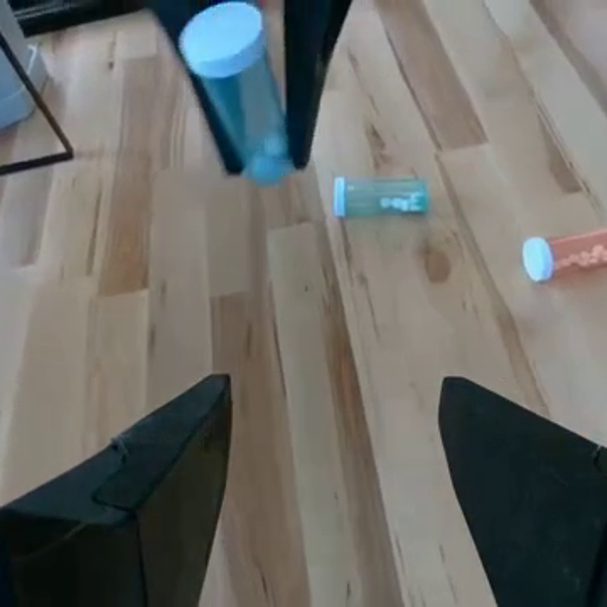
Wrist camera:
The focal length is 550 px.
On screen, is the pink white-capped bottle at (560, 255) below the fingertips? No.
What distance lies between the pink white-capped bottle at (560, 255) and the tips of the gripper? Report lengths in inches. 10.8 inches.
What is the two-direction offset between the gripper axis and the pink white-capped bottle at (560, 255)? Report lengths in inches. 5.9 inches right, 1.1 inches down.
